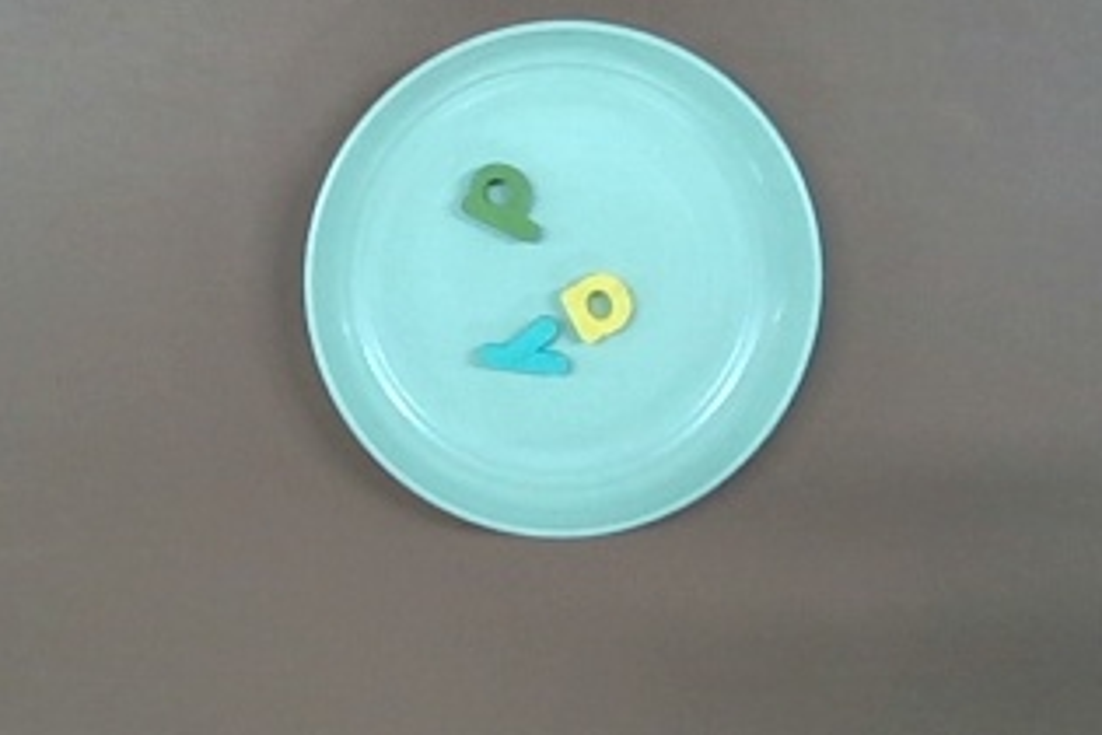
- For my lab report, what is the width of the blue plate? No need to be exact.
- 198 millimeters
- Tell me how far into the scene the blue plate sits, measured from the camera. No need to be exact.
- 536 millimeters
